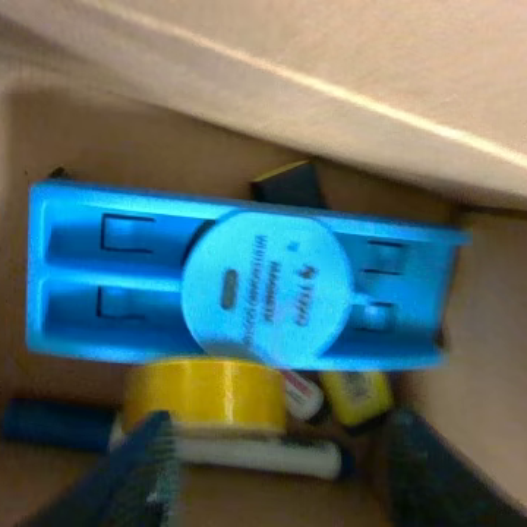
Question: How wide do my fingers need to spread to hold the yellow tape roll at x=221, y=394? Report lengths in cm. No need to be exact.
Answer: 2 cm

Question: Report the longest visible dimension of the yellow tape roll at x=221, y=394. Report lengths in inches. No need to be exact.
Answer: 2 in

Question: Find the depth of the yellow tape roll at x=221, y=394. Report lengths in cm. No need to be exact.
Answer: 14 cm

